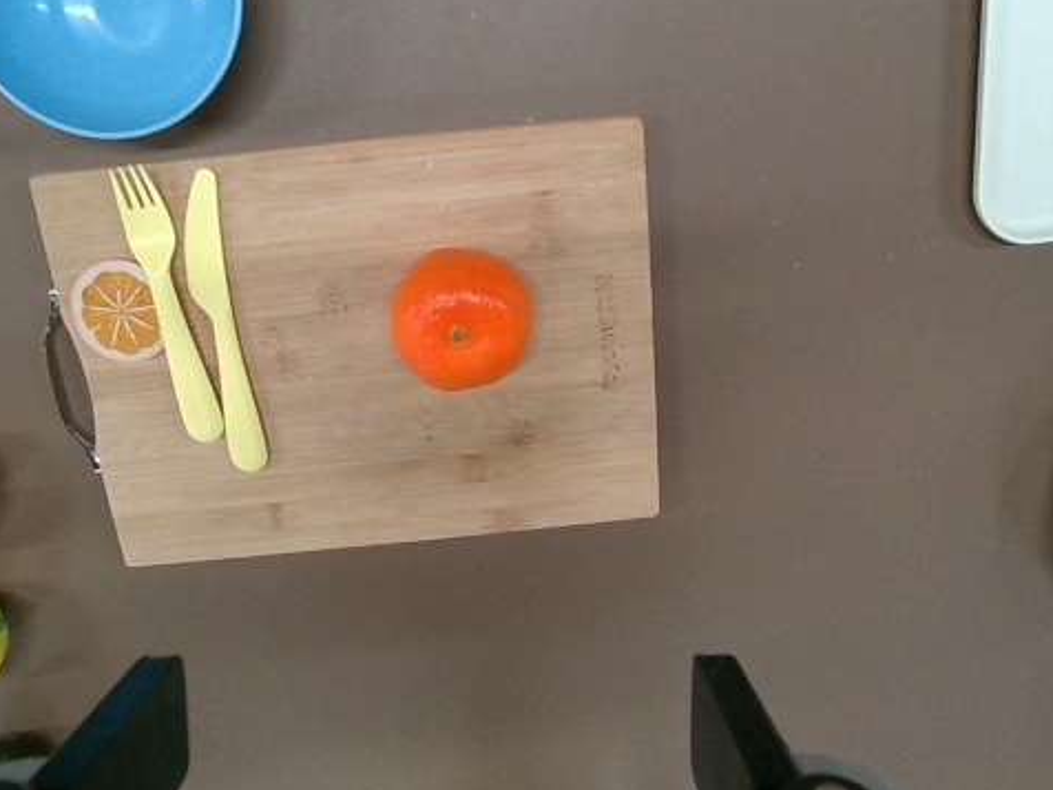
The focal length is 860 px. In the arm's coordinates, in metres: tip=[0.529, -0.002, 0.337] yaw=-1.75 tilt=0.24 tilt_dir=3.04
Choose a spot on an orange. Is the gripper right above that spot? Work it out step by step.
Orange: pixel (461, 308)
Where the gripper would land: (462, 301)
Offset right in the picture ≈ 0.000 m
Offset up in the picture ≈ -0.004 m
Picture right, in the arm's axes = (cos(yaw), sin(yaw)) = (cos(-1.75), sin(-1.75)) = (-0.178, -0.984)
Picture up, in the arm's axes = (-sin(yaw), cos(yaw)) = (0.984, -0.178)
Move = offset right × picture right + offset up × picture up = 0.000 × (-0.178, -0.984) + (-0.004) × (0.984, -0.178) = (-0.004, 0.001) m
Target = tip + move = (0.529, -0.002) + (-0.004, 0.001) = (0.525, -0.001) m
Length of the move = √((-0.004)² + 0.001²) = 0.004 m
Lined up (within 0.02 m)? 0.004 < 0.02, so yes
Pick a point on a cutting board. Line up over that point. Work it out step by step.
Cutting board: pixel (383, 461)
Where the gripper would land: (462, 301)
Offset right in the picture ≈ -0.050 m
Offset up in the picture ≈ -0.112 m
Picture right, in the arm's axes = (cos(yaw), sin(yaw)) = (cos(-1.75), sin(-1.75)) = (-0.178, -0.984)
Picture up, in the arm's axes = (-sin(yaw), cos(yaw)) = (0.984, -0.178)
Move = offset right × picture right + offset up × picture up = -0.050 × (-0.178, -0.984) + (-0.112) × (0.984, -0.178) = (-0.101, 0.069) m
Target = tip + move = (0.529, -0.002) + (-0.101, 0.069) = (0.428, 0.067) m
Length of the move = √((-0.101)² + 0.069²) = 0.122 m
Already lined up (within 0.02 m)? 0.122 ≥ 0.02, so no
